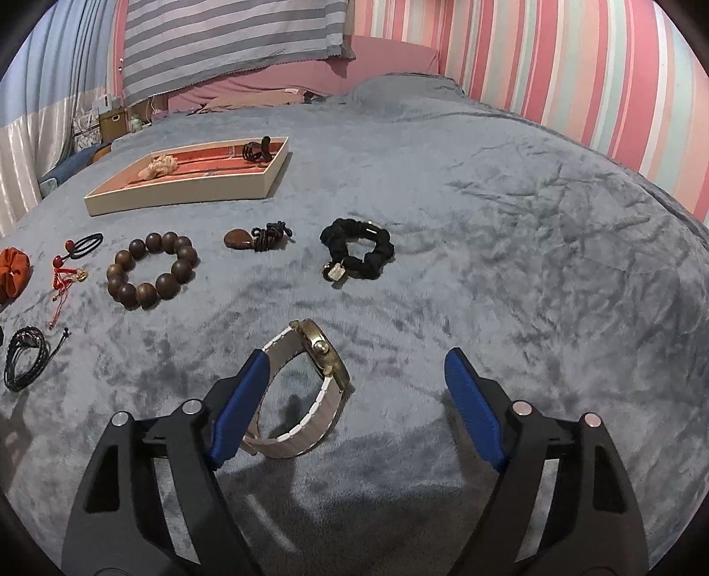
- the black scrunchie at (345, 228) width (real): 63 mm
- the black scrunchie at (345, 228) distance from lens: 242 mm
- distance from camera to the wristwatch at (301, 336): 144 mm
